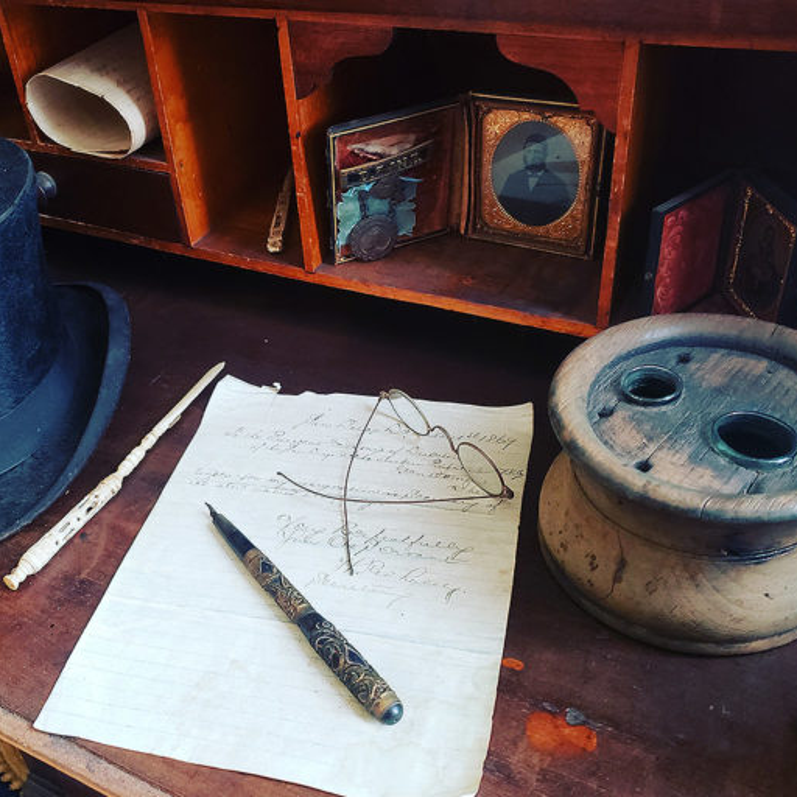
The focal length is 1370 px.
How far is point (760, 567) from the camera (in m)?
0.576
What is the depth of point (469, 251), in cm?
77.8
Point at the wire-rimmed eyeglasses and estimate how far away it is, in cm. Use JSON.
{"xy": [421, 428], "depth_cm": 72.7}
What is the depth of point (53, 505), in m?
0.715
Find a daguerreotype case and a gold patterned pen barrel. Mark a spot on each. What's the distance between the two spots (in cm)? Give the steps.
Daguerreotype case: at (467, 175), depth ≈ 76.9 cm
Gold patterned pen barrel: at (315, 628), depth ≈ 61.7 cm
Offset across the image ≈ 24.5 cm
Depth offset = 76.9 - 61.7 = 15.2 cm
Distance = sqrt(offset across the image^2 + depth offset^2) = sqrt(24.5^2 + 15.2^2) = 28.8 cm
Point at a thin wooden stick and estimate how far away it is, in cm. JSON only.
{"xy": [100, 492], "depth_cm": 70.5}
